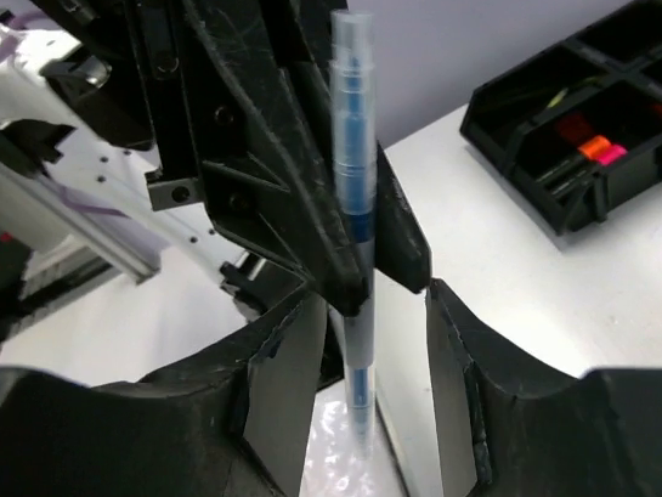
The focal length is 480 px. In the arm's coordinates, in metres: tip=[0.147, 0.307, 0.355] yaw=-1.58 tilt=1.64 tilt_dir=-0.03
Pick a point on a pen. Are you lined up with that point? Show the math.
Pen: pixel (354, 137)
Where the gripper would land, going straight down: (374, 289)
Gap right in the image ≈ 0.018 m (measured parallel to the ground, though from here the point appears left of the landing spot)
Gap up in the image ≈ 0.002 m
Image right, in the arm's axes = (cos(yaw), sin(yaw)) = (cos(-1.58), sin(-1.58)) = (-0.009, -1.000)
Image up, in the arm's axes = (-sin(yaw), cos(yaw)) = (1.000, -0.009)
Move = gap right × image right + gap up × image up = 0.018 × (-0.009, -1.000) + 0.002 × (1.000, -0.009) = (0.002, -0.018) m
New position = tip + move = (0.147, 0.307) + (0.002, -0.018) = (0.149, 0.289) m
Length of the move = √(0.002² + (-0.018)²) = 0.018 m
Lined up (within 0.02 m)? 0.018 < 0.02, so yes
